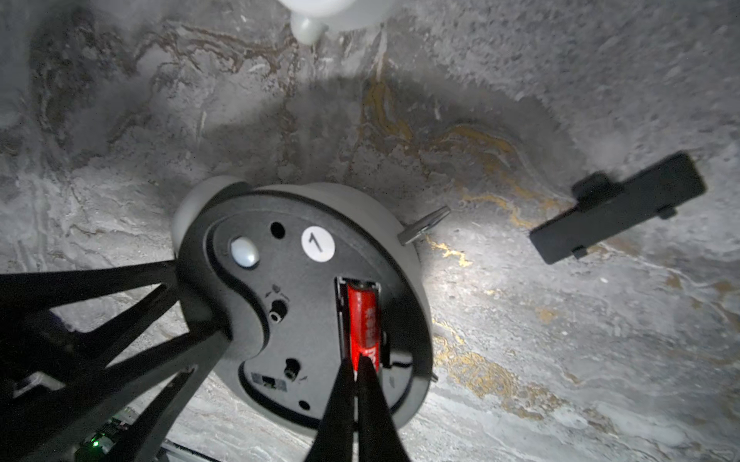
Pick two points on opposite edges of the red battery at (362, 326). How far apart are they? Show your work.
Actual span ~ 1.1 cm
Edges: (350, 327), (379, 325)
Span in pixels = sqrt((379 - 350)**2 + (327 - 325)**2) = 29 px
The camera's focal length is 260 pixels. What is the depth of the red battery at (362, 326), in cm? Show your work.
Depth = focal length * actual span / span in pixels = 260 * 1.1 / 29 = 9.9 cm
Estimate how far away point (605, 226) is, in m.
0.108
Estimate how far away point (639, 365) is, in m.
0.124
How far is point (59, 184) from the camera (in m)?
0.212
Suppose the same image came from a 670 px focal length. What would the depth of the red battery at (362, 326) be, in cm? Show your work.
Depth = focal length * actual span / span in pixels = 670 * 1.1 / 29 = 25.4 cm
